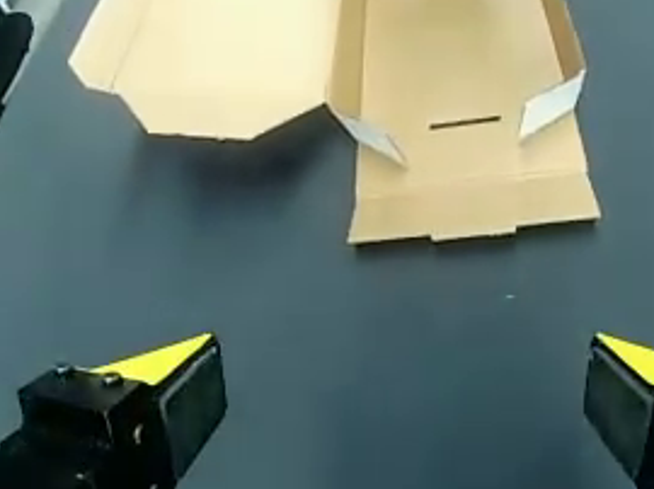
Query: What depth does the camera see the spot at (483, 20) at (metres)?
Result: About 0.333 metres from the camera.
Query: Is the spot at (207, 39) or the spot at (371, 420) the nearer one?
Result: Going with the spot at (371, 420).
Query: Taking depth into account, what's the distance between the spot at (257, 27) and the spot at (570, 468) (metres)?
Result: Just about 0.319 metres.
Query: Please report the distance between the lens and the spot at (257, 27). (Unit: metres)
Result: Maybe 0.313 metres.
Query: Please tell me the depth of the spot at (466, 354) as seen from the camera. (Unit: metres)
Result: Its depth is about 0.256 metres.
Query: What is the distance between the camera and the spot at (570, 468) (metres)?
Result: Somewhere near 0.216 metres.
